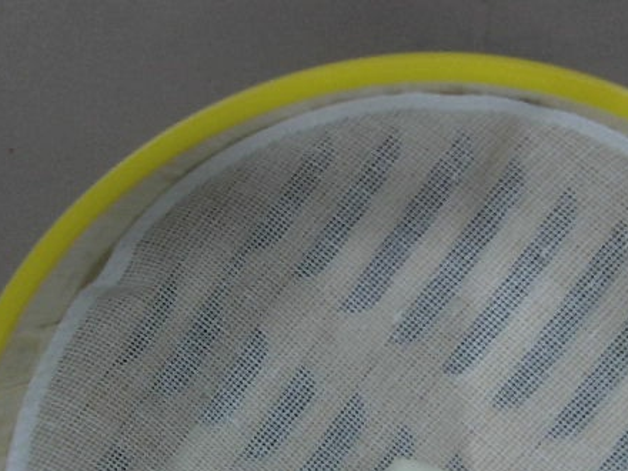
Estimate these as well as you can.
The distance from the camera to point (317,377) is 7.0in.
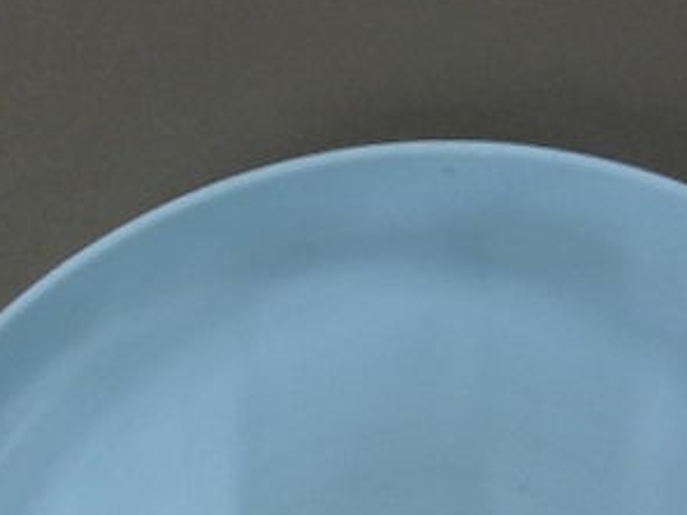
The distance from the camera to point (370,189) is 6.0in.
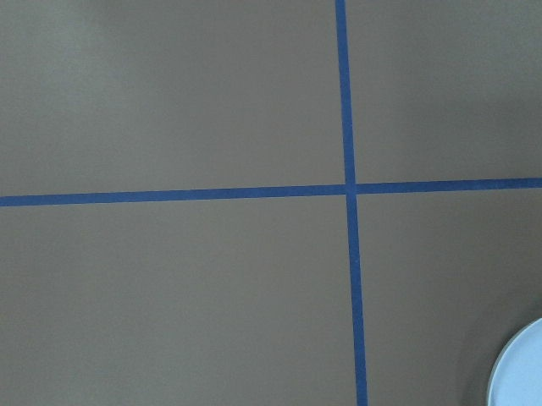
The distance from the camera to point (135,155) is 15.0in.
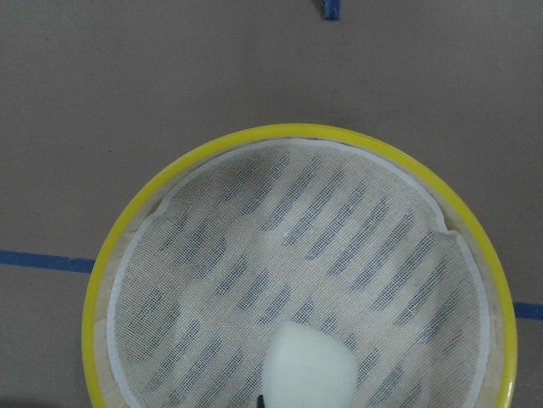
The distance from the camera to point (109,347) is 8.7in.
